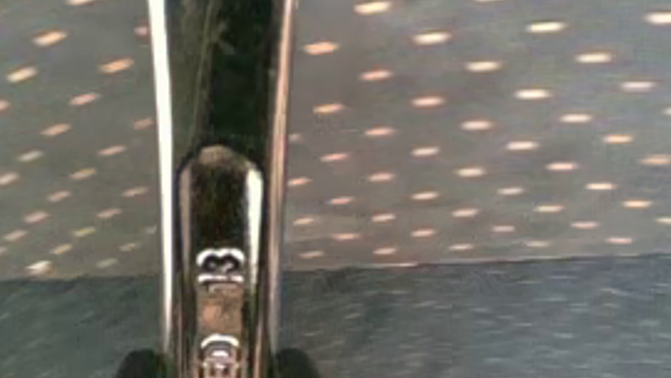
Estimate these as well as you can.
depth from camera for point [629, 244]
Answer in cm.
around 29.8 cm
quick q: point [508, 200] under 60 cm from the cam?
yes
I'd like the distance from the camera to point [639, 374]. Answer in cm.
around 28.8 cm
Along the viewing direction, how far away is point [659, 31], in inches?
around 7.7 in
